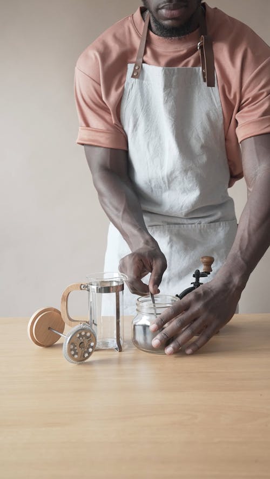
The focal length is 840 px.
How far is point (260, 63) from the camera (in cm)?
217.4
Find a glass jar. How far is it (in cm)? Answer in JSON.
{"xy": [148, 319], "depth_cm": 169.3}
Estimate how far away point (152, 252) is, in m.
1.92
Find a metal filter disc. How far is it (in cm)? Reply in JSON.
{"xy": [79, 344], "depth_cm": 164.6}
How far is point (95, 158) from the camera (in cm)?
229.4
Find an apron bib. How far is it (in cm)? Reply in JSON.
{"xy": [175, 172], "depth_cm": 225.3}
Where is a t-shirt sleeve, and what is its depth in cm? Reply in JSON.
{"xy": [95, 115], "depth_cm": 228.5}
